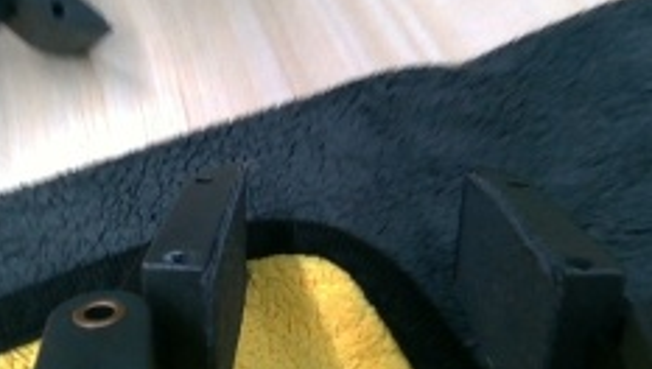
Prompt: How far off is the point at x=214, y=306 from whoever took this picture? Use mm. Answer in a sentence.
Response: The depth is 69mm.

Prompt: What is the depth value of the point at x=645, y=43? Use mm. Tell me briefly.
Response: Estimated at 132mm.

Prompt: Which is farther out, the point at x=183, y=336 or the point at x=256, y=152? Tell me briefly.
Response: Farther: the point at x=256, y=152

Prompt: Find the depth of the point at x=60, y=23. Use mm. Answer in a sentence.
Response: The depth is 131mm.

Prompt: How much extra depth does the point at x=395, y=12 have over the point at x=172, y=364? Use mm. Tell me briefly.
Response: Roughly 85mm farther from the camera.

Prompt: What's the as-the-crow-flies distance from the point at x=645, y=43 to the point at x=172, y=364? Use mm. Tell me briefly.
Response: ~117mm

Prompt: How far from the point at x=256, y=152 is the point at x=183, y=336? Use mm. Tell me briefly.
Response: Approximately 61mm.

